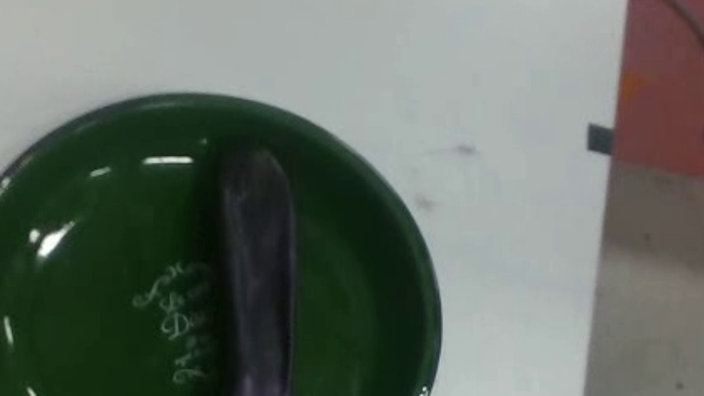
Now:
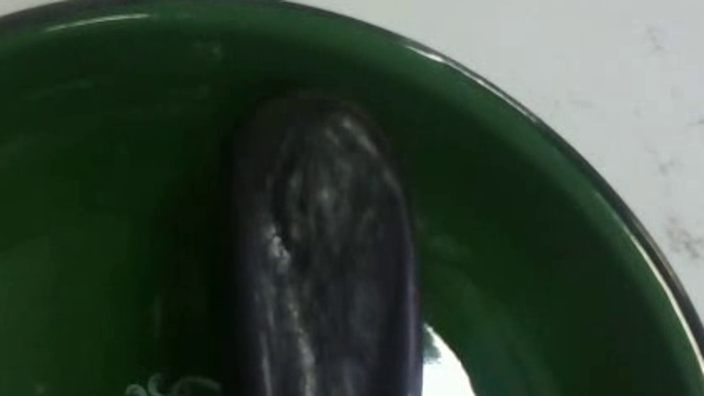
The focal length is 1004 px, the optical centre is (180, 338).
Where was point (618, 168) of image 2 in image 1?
[392, 171]
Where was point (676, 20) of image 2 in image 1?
[419, 106]
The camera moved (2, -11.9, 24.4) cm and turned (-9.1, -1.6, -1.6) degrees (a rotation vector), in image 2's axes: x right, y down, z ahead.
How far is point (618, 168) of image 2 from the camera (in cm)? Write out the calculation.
Match in image 1: (392, 171)
Lens distortion: small
With the camera's turn undone = (392, 171) rotated by (9.1, 1.6, 1.6) degrees = (438, 6)
Disparity in x = 438 - 618 = -180 px
Pixels from centre = 438 - 180 = 258 px
Depth = (focal length · move right - pixels from centre · move ahead) / disparity = (1004 · 2 - 258 · 24.4) / (-180) = (2008 - 6295.2) / (-180) = -4287.2 / (-180) = 23.8 cm
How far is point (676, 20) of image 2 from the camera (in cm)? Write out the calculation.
Match in image 1: (419, 106)
Lens distortion: small
With the camera's turn undone = (419, 106) rotated by (9.1, 1.6, 1.6) degrees = (471, -65)
Disparity in x = 471 - 676 = -205 px
Pixels from centre = 471 - 180 = 291 px
Depth = (focal length · move right - pixels from centre · move ahead) / disparity = (1004 · 2 - 291 · 24.4) / (-205) = (2008 - 7100.4) / (-205) = -5092.4 / (-205) = 24.8 cm
